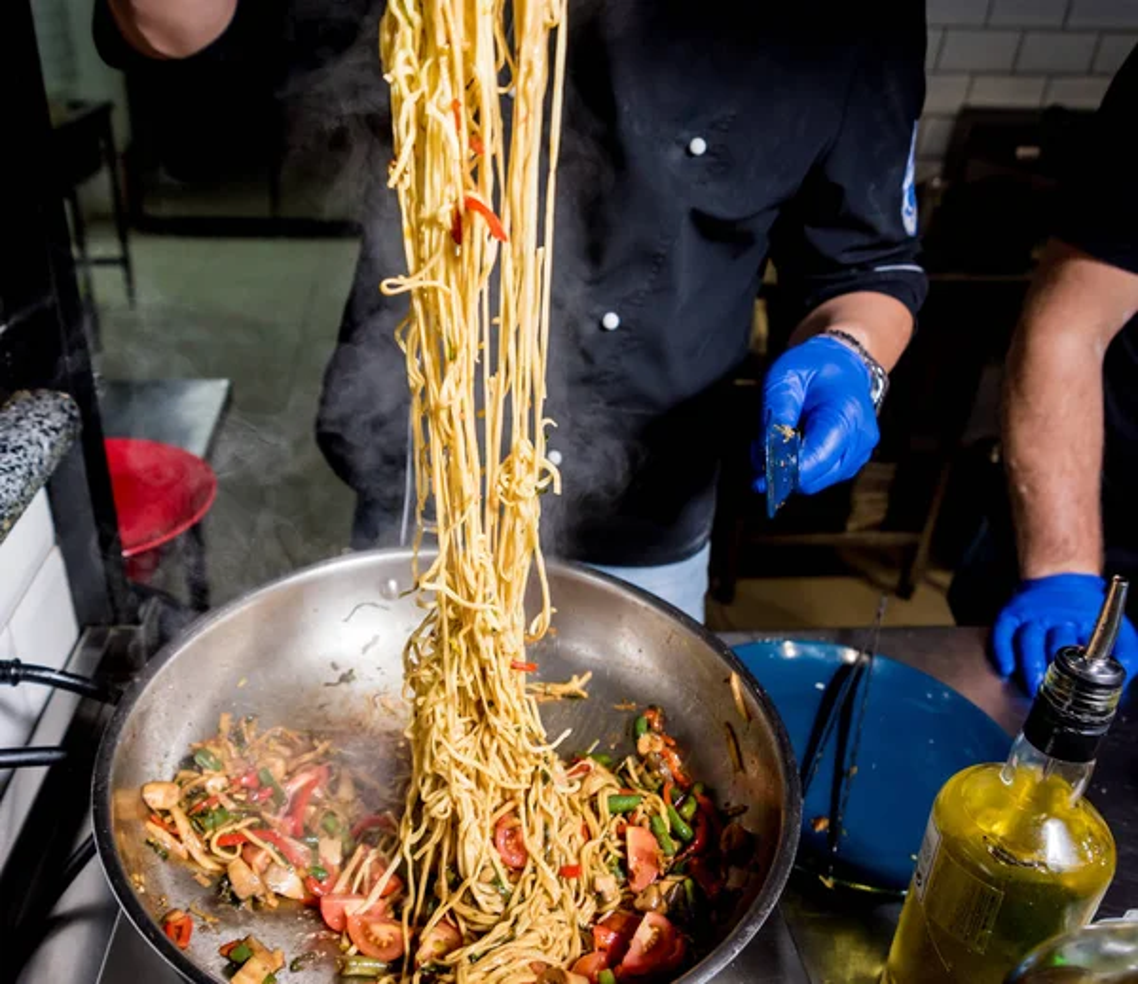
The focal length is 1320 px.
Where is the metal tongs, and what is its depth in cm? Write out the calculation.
Position in the image: (844, 728)
Opposite edges: (825, 880), (882, 596)
Size in the image = √((882 − 825)² + (880 − 596)²) = 290 px
Actual size ≈ 21.9 cm
Depth = focal length × actual size / size in the image = 1320 × 21.9 / 290 = 99.7 cm
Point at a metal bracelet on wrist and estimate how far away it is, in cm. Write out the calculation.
Position in the image: (869, 363)
Opposite edges: (839, 328), (884, 400)
Size in the image = √((884 − 839)² + (400 − 328)²) = 85 px
Actual size ≈ 7.3 cm
Depth = focal length × actual size / size in the image = 1320 × 7.3 / 85 = 113.4 cm
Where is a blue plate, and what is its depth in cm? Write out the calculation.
Position in the image: (886, 755)
Opposite edges: (822, 643), (907, 886)
Size in the image = √((907 − 822)² + (886 − 643)²) = 257 px
Actual size ≈ 19.2 cm
Depth = focal length × actual size / size in the image = 1320 × 19.2 / 257 = 98.6 cm
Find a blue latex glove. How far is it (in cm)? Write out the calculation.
Position in the image: (820, 412)
Opposite edges: (818, 336), (824, 488)
Size in the image = √((824 − 818)² + (488 − 336)²) = 152 px
Actual size ≈ 12.1 cm
Depth = focal length × actual size / size in the image = 1320 × 12.1 / 152 = 105.1 cm
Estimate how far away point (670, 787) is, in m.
0.925
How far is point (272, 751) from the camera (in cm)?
93.3
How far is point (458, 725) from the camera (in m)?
0.883
